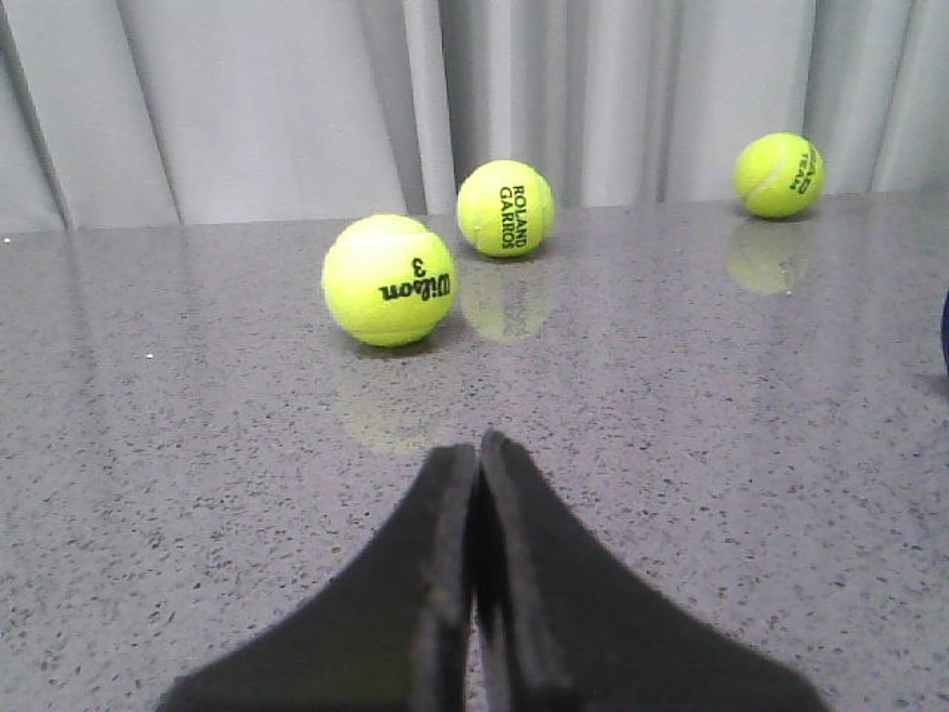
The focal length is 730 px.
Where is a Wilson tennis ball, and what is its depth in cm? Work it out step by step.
Location: (387, 266)
Edges: (322, 280), (454, 280)
Size in pixels = 454 − 322 = 132 px
Real size ≈ 6.6 cm
Depth = focal length × real size ÷ size in pixels = 730 × 6.6 ÷ 132 = 36.5 cm
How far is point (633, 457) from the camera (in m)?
0.279
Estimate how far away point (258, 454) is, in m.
0.292
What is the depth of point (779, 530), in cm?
23.7
